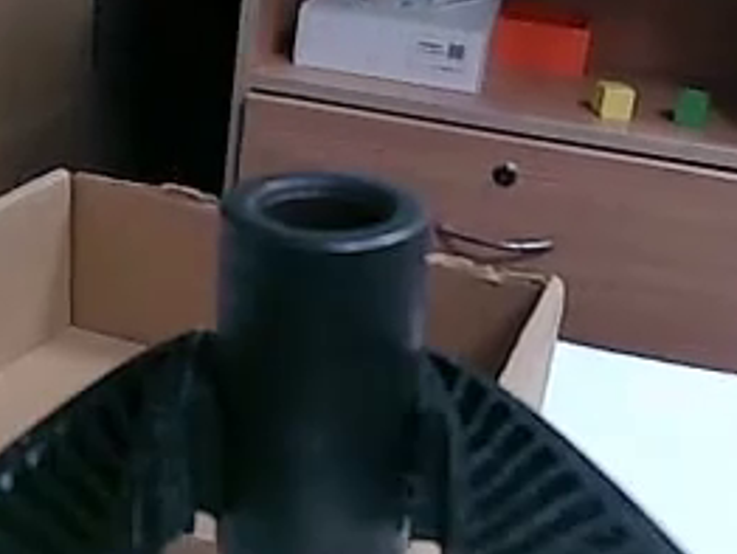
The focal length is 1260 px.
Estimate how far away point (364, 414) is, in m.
0.13
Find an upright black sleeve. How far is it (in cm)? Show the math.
Position in the image: (322, 268)
Opposite edges: (230, 383), (421, 388)
Size in pixels = sqrt((421 - 230)^2 + (388 - 383)^2) = 191 px
Real size: about 2.0 cm
Depth = focal length * real size / size in pixels = 1260 * 2.0 / 191 = 13.2 cm
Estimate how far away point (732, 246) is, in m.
1.29
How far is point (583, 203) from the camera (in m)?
1.32
